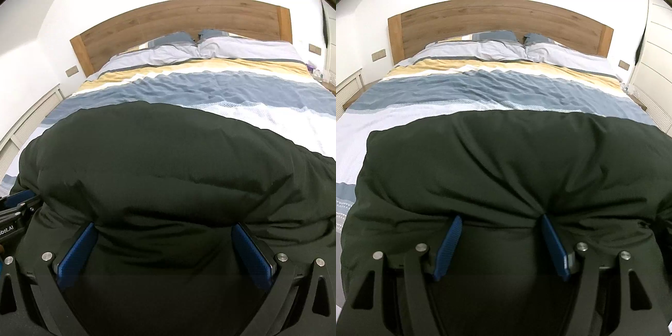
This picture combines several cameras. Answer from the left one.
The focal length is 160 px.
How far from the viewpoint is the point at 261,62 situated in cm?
64.3

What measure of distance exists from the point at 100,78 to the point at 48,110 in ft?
2.99

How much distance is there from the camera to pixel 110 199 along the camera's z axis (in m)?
0.10

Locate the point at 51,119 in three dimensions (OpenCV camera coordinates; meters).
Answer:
(-0.613, -0.264, 0.653)

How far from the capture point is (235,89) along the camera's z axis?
1.503 ft

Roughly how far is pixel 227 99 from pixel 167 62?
0.63 metres

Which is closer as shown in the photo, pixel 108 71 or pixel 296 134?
pixel 296 134

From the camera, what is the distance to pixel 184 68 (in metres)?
0.69

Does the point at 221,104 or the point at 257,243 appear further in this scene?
the point at 221,104

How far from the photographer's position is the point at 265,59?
647 mm

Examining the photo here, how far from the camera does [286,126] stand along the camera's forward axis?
29.9 cm

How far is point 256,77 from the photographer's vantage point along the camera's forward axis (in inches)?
20.69

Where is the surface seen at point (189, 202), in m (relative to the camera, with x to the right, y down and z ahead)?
(0.014, 0.022, 0.100)

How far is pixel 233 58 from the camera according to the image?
0.71m

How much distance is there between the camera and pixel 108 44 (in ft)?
3.25

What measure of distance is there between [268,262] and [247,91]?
1.746 feet

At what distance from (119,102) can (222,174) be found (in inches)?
22.48

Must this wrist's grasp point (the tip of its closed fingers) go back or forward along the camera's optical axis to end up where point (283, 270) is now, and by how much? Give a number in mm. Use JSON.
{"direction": "back", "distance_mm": 77}

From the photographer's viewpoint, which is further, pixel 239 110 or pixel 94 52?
pixel 94 52

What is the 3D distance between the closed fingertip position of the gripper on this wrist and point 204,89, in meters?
0.49

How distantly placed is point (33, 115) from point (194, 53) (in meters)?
1.54

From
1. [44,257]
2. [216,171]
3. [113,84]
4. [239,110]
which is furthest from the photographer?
[113,84]

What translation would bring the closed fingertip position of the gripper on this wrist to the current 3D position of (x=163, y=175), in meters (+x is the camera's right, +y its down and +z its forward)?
(-0.001, -0.038, -0.020)

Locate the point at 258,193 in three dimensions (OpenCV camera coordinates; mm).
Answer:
(68, 18, 104)

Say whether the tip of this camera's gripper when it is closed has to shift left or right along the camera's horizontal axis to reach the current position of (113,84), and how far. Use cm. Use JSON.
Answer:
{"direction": "left", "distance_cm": 30.4}

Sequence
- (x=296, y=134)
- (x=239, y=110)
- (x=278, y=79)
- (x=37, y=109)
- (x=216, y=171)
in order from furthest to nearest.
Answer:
(x=37, y=109) > (x=278, y=79) > (x=239, y=110) > (x=296, y=134) > (x=216, y=171)

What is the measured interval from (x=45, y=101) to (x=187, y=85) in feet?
5.26
